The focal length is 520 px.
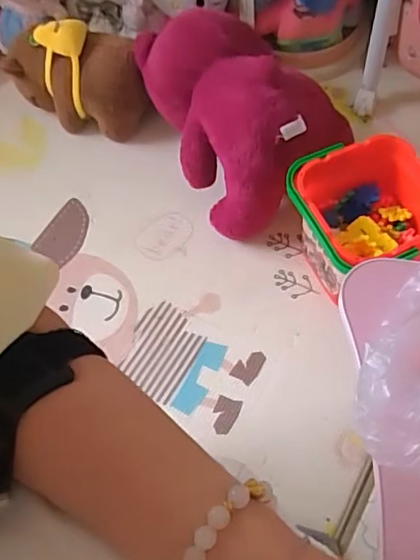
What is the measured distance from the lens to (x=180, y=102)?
32.70 inches

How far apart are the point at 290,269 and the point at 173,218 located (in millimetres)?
211

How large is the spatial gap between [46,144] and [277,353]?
0.57 meters

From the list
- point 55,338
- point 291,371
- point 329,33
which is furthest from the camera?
point 329,33

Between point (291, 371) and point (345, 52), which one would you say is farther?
point (345, 52)

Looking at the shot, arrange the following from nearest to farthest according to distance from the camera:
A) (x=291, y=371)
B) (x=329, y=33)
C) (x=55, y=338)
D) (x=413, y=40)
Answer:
(x=55, y=338)
(x=291, y=371)
(x=413, y=40)
(x=329, y=33)

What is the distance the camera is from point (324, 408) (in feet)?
2.24

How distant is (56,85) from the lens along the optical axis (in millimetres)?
939

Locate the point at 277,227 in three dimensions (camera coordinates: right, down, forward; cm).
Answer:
(11.3, -7.9, 83.8)

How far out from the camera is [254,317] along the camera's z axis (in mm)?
767

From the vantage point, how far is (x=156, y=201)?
0.90 metres

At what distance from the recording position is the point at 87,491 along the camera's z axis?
0.22 meters

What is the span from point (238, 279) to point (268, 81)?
0.28 meters

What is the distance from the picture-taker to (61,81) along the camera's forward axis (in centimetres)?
93.2

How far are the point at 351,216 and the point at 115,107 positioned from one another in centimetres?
44.3

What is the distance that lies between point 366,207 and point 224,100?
24.5 cm

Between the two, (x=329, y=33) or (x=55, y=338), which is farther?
(x=329, y=33)

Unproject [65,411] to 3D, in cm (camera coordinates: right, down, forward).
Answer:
(-6.1, 5.8, 23.1)

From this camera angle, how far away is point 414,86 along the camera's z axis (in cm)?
94.0

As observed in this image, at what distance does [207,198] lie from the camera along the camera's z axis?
850 mm

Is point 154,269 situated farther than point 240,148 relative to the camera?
Yes

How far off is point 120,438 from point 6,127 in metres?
0.91

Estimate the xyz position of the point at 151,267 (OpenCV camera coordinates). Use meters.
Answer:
(-0.085, -0.014, 0.835)
